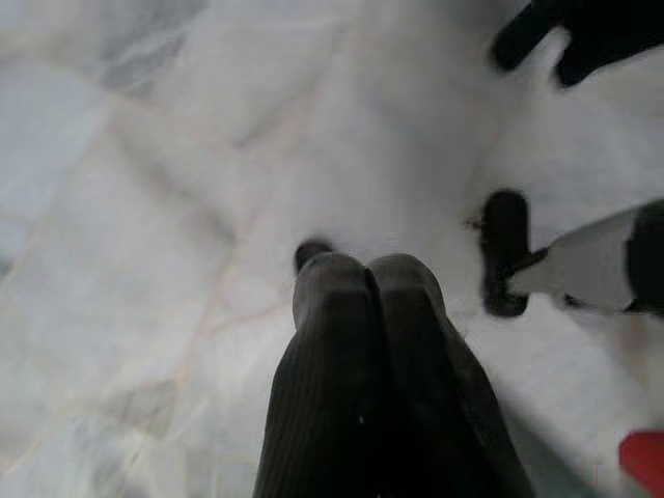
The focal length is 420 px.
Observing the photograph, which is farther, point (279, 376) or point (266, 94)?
point (266, 94)

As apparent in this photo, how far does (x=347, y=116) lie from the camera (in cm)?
60.5

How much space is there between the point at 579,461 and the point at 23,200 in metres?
0.923

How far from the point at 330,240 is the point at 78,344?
400 millimetres

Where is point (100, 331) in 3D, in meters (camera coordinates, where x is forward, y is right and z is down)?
(0.618, -0.341, 0.122)

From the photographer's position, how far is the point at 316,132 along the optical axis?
0.606 metres

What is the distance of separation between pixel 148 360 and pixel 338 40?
0.538 metres

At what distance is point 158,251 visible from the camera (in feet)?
2.010

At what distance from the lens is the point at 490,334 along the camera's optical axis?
2.073ft

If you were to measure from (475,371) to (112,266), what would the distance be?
0.645 meters

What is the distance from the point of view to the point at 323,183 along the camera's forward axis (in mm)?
611

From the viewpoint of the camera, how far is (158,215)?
609 mm

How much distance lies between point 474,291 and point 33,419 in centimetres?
68.4

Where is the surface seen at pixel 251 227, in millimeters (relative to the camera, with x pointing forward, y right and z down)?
(613, -118, -29)

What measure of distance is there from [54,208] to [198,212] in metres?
0.206

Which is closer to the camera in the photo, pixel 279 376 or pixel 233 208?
pixel 279 376

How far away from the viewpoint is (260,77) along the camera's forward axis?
0.597 metres

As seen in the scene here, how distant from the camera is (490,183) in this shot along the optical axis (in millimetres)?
620

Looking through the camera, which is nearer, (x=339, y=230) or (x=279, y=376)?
(x=279, y=376)

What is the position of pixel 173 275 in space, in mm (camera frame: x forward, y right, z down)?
(615, -231, 40)

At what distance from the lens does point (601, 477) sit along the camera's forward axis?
0.664 meters
